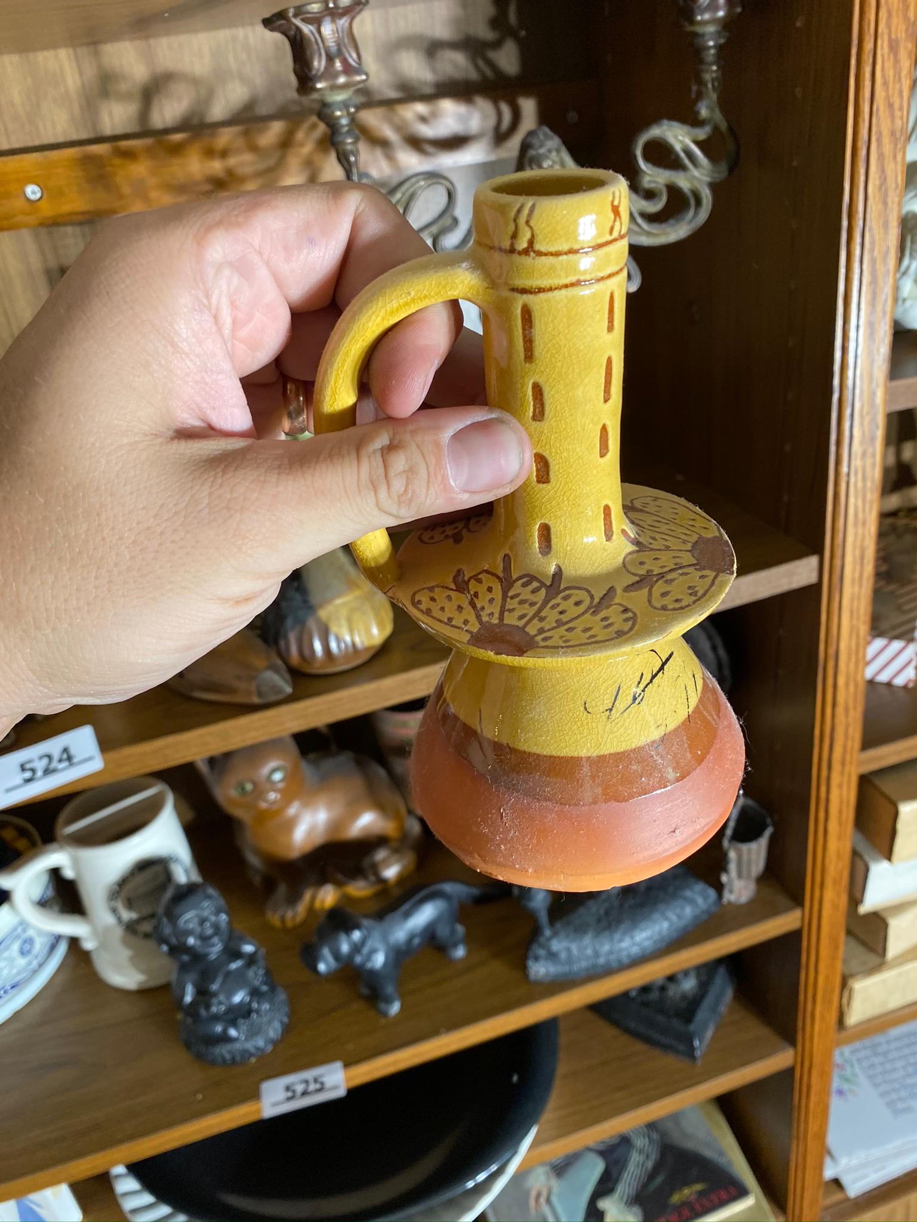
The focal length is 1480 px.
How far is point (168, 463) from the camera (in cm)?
39.1
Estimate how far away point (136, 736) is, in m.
0.530
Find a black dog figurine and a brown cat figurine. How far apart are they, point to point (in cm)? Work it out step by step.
Black dog figurine: pixel (393, 937), depth ≈ 60.4 cm
Brown cat figurine: pixel (313, 823), depth ≈ 63.1 cm
Gap across the image ≈ 5.6 cm
Depth gap = 63.1 − 60.4 = 2.7 cm
Total distance = √(gap across the image² + depth gap²) = √(5.6² + 2.7²) = 6.2 cm
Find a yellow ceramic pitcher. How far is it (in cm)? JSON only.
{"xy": [554, 566], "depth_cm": 37.9}
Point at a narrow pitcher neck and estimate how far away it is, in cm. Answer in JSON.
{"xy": [559, 357], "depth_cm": 36.2}
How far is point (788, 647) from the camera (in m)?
0.593
